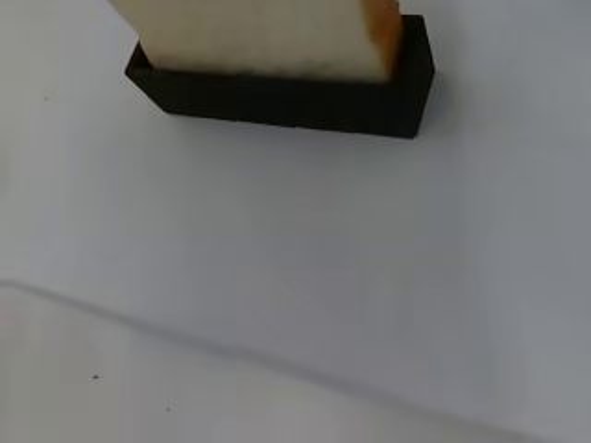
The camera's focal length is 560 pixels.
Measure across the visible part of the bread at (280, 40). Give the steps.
Physical size ≈ 15.9 cm
Edges: (141, 40), (399, 40)
Size in pixels = 399 - 141 = 258 px
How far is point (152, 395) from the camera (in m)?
0.335
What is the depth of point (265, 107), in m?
0.362
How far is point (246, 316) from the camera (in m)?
0.335
